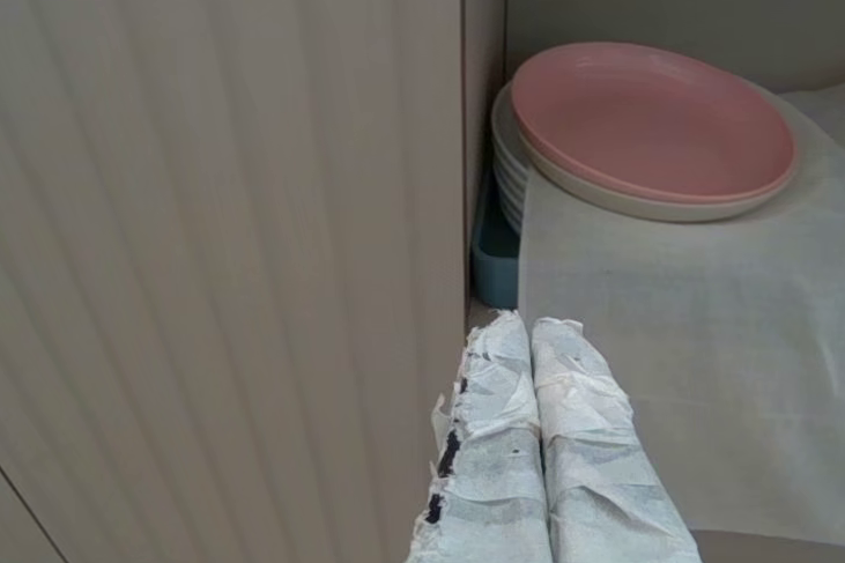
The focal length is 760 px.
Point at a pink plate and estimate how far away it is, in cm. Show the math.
Pixel: (652, 124)
Edges: (511, 90), (794, 158)
Apparent size = sqrt((794 - 511)^2 + (158 - 90)^2) = 291 px
Actual size ≈ 19.5 cm
Distance = focal length * actual size / apparent size = 760 * 19.5 / 291 = 50.9 cm
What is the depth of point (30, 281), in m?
0.48
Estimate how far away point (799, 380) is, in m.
0.49
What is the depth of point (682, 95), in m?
0.57
